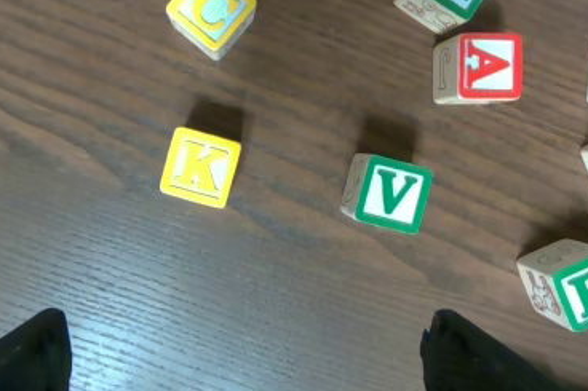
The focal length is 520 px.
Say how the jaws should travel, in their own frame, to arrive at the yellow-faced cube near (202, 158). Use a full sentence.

Shift 1.8 cm to the left, 2.9 cm down and 13.4 cm forward.

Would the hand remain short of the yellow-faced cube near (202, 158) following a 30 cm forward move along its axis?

No

